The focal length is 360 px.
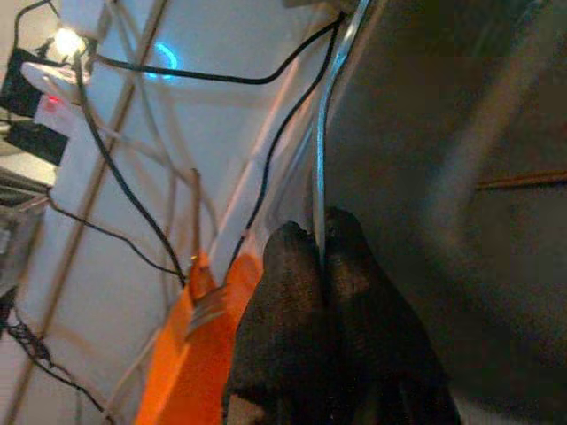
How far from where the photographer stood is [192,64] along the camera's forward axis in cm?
41.3

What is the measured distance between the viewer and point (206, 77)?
0.353 metres

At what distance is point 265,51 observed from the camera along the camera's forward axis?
427 millimetres

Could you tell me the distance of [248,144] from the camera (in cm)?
46.1

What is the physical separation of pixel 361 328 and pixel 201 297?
201mm

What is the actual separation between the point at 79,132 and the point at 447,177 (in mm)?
410

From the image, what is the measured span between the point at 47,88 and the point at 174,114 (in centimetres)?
13.9

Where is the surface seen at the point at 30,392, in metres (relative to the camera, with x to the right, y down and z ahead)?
(-0.362, 0.247, 0.507)

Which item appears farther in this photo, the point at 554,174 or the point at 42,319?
the point at 42,319

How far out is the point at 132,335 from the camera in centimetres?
49.5

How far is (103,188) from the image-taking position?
43.2 centimetres

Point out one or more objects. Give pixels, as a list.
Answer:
- thin metal utensil (320, 150)

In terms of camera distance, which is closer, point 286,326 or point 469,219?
point 286,326

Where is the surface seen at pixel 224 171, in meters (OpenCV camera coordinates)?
(-0.080, -0.059, 0.465)

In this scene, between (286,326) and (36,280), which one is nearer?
(286,326)

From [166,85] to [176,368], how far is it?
32.0 cm

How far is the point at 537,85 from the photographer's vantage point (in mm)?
352

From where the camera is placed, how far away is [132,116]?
16.55 inches
